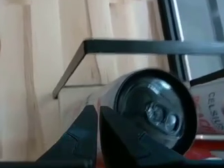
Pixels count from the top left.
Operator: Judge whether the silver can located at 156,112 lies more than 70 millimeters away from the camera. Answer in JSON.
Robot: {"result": true}
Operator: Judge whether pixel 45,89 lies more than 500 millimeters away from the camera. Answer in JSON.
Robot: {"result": false}
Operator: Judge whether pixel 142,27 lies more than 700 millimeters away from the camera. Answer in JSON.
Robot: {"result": false}
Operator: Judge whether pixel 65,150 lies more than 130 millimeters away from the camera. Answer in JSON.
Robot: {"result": false}
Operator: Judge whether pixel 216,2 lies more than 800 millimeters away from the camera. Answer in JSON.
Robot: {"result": true}
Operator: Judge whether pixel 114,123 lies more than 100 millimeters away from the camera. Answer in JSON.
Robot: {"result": false}
